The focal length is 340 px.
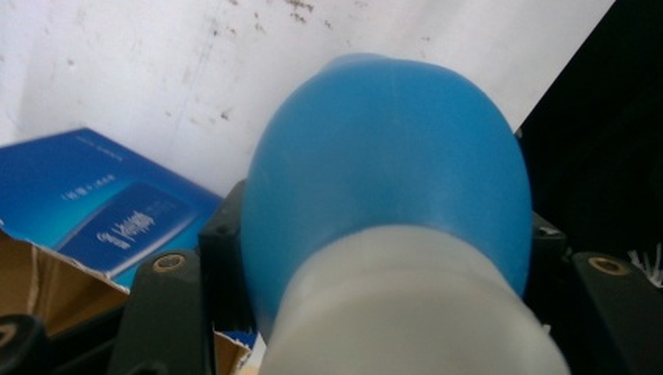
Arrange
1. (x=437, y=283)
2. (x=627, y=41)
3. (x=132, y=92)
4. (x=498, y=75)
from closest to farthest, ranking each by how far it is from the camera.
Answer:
(x=437, y=283), (x=498, y=75), (x=132, y=92), (x=627, y=41)

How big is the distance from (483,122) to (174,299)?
0.083m

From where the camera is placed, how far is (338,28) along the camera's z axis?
0.303m

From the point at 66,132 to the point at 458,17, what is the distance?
380 millimetres

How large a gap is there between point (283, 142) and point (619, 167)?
1.451ft

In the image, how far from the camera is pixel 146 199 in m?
0.303

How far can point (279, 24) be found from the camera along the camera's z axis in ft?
0.996

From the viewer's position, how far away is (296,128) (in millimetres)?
86

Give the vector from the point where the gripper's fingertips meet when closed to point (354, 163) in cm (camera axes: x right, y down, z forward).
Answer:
(-0.4, -1.3, -3.6)

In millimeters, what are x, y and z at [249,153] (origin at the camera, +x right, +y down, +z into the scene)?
(-85, -35, 351)

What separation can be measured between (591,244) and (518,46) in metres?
0.248

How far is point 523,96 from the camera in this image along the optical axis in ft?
1.036

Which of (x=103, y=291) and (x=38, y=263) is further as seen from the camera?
(x=103, y=291)

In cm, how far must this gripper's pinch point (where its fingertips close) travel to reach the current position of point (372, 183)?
3.8

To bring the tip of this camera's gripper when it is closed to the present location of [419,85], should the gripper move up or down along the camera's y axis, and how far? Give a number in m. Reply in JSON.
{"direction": "up", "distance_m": 0.033}

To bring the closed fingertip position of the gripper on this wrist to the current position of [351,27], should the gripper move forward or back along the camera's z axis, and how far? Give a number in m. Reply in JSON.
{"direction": "forward", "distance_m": 0.188}

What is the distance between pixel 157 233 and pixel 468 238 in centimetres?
26.6

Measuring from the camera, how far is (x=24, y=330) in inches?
2.56

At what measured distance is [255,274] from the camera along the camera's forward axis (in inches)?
3.43

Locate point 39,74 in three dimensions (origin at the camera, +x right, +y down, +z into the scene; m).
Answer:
(-0.287, -0.112, 0.332)

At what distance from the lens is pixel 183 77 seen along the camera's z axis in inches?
12.81

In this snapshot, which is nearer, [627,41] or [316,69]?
[316,69]

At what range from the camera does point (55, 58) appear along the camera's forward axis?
0.325 m

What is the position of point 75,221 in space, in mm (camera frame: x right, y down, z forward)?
(-184, 24, 242)

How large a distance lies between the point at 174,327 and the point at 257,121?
29.3 centimetres

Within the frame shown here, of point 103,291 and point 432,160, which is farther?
point 103,291

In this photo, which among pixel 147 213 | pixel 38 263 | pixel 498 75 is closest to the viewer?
pixel 38 263
